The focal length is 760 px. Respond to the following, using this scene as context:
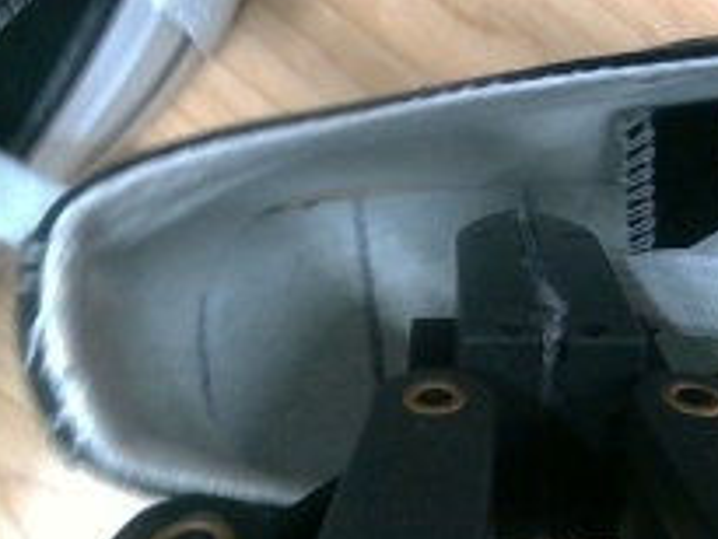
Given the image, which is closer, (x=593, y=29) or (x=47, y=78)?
(x=47, y=78)

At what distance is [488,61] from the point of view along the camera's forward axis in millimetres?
157

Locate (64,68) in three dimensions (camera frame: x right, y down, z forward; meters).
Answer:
(-0.047, -0.032, 0.127)

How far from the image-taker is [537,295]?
8.4 cm

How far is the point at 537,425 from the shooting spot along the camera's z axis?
78 millimetres

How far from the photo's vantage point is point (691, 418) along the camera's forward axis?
0.066 metres

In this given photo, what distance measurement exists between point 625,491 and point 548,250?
3.1 centimetres

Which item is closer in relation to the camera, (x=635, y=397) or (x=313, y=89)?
(x=635, y=397)

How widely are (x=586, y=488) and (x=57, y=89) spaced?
0.331ft

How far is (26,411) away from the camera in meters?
0.153

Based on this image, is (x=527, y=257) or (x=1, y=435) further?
(x=1, y=435)

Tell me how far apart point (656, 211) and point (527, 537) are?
43 millimetres

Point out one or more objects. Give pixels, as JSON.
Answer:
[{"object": "collar", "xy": [229, 334]}]

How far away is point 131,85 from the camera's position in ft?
0.458

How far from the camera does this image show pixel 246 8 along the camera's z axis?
0.162 meters

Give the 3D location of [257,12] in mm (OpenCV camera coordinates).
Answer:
(-21, -54, 162)

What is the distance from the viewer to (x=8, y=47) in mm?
119

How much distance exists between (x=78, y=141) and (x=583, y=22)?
10.3cm
